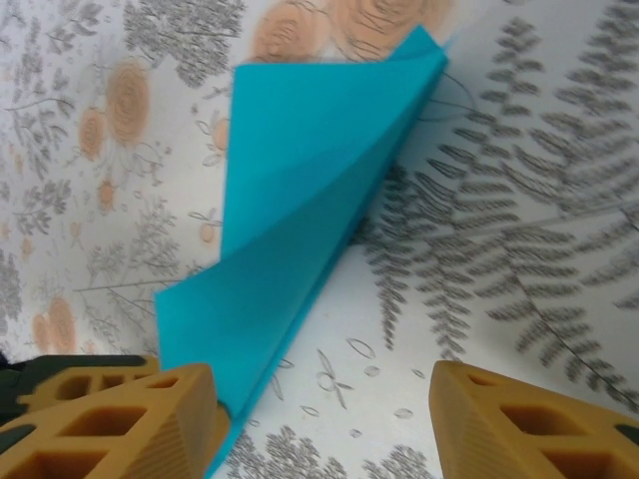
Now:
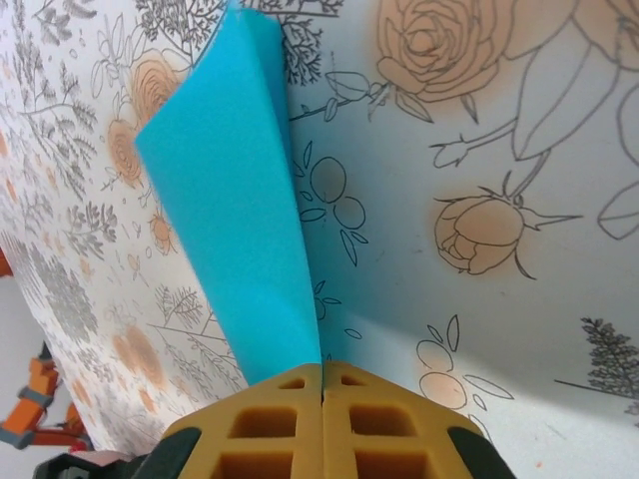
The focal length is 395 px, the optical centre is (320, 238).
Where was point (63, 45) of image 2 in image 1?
[64, 54]
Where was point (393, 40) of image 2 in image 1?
[263, 49]
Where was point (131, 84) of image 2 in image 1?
[109, 80]
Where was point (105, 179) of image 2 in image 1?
[69, 157]
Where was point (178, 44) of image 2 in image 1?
[148, 53]
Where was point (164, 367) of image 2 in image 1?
[78, 334]
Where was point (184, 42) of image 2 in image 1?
[152, 51]
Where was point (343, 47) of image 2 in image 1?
[240, 53]
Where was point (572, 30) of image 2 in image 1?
[332, 44]
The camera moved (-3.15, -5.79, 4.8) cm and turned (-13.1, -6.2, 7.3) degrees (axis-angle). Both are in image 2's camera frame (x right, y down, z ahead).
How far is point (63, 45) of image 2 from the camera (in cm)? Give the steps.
Same point in image 1: (64, 54)
Lens distortion: small
Without the rotation = (64, 54) rotated by (13.1, 6.2, -7.3) degrees = (65, -17)
Parallax in y = -17 - 45 = -62 px
Pixels from centre = -17 - 238 = -255 px
Depth = (focal length * move down - pixels from centre * move ahead) / parallax = (395 * (-5.79) - (-255) * 4.8) / (-62) = (-2287.05 - (-1224)) / (-62) = -1063.05 / (-62) = 17.1 cm
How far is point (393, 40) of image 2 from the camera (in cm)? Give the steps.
Same point in image 1: (263, 49)
Lens distortion: small
Without the rotation = (263, 49) rotated by (13.1, 6.2, -7.3) degrees = (268, -66)
Parallax in x = 268 - 393 = -125 px
Pixels from centre = 268 - 320 = -52 px
Depth = (focal length * move right - pixels from centre * move ahead) / parallax = (395 * (-3.15) - (-52) * 4.8) / (-125) = (-1244.25 - (-249.6)) / (-125) = -994.65 / (-125) = 8.0 cm
